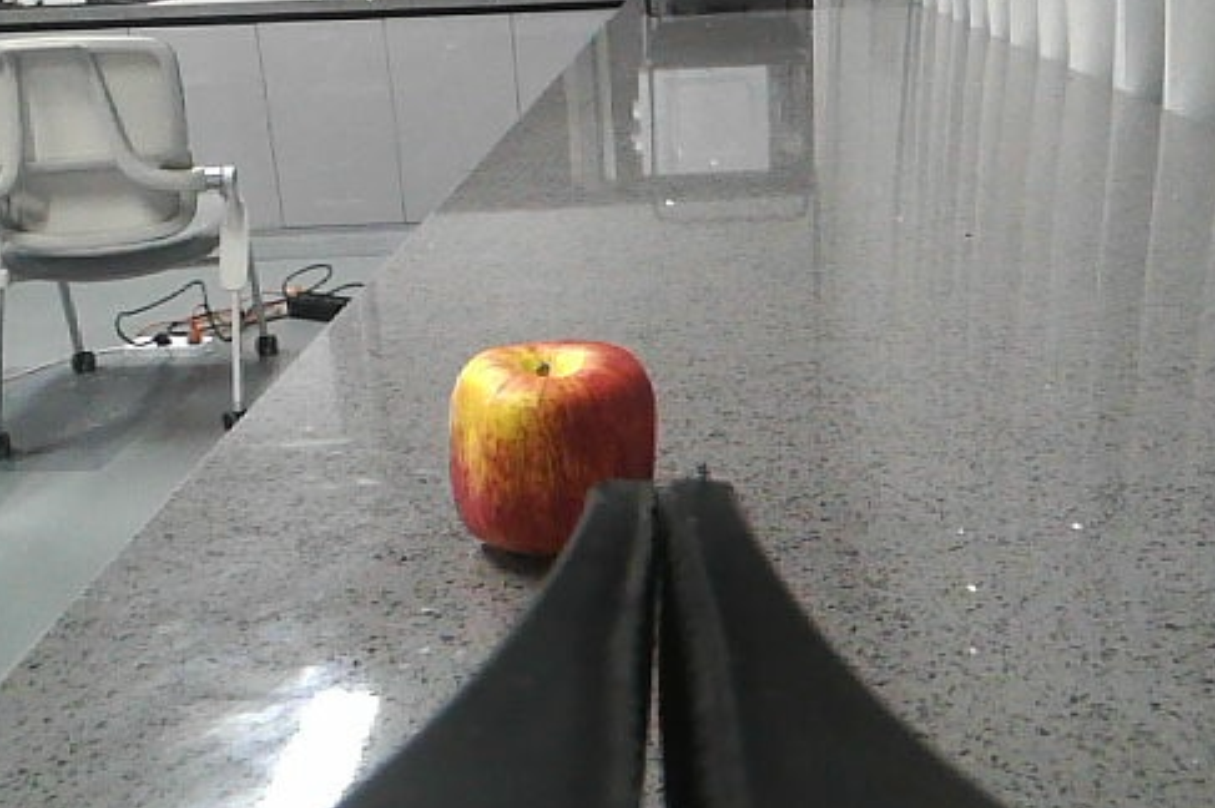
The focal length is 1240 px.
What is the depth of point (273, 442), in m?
0.509
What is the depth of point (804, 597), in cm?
37.7
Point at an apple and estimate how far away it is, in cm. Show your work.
Location: (555, 442)
Edge pixels: (450, 448), (654, 448)
Size in the image = 654 - 450 = 204 px
Physical size: about 6.8 cm
Depth = focal length * physical size / size in the image = 1240 * 6.8 / 204 = 41.3 cm
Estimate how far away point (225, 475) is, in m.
0.480
